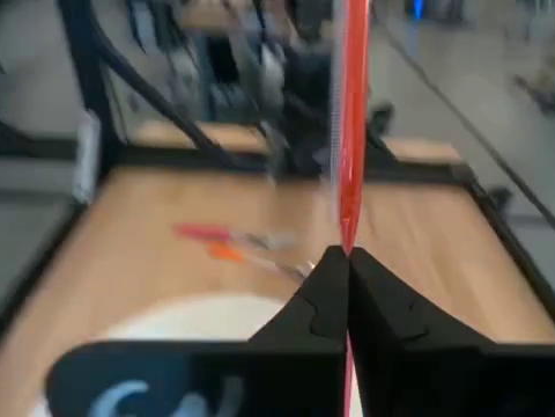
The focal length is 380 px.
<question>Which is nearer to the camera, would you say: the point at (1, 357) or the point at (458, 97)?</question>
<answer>The point at (1, 357).</answer>
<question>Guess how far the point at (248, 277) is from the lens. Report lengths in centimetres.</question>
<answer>57.9 centimetres.</answer>
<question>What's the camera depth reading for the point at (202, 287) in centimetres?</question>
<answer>55.8 centimetres.</answer>
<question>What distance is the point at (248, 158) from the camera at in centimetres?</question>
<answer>84.8 centimetres.</answer>
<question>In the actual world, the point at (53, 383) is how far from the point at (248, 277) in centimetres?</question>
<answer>55.2 centimetres.</answer>
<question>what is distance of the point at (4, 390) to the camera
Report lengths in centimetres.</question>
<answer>42.9 centimetres.</answer>
